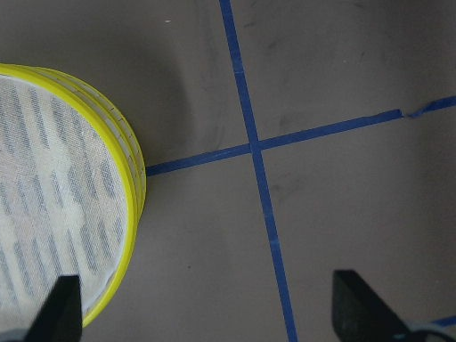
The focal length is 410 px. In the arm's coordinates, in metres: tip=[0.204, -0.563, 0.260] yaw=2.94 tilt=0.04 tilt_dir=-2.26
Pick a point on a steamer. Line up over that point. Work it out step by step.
Steamer: pixel (126, 174)
Going straight down, the gripper lands at: (181, 171)
Gap right in the image ≈ -0.043 m
Gap up in the image ≈ 0.020 m
Image right, in the arm's axes = (cos(yaw), sin(yaw)) = (cos(2.94), sin(2.94)) = (-0.980, 0.200)
Image up, in the arm's axes = (-sin(yaw), cos(yaw)) = (-0.200, -0.980)
Move = gap right * image right + gap up * image up = -0.043 * (-0.980, 0.200) + 0.020 * (-0.200, -0.980) = (0.038, -0.028) m
Target = tip + move = (0.204, -0.563) + (0.038, -0.028) = (0.242, -0.591) m
Distance to move = sqrt(0.038^2 + (-0.028)^2) = 0.047 m
Already lined up (within 0.02 m)? 0.047 >= 0.02, so no
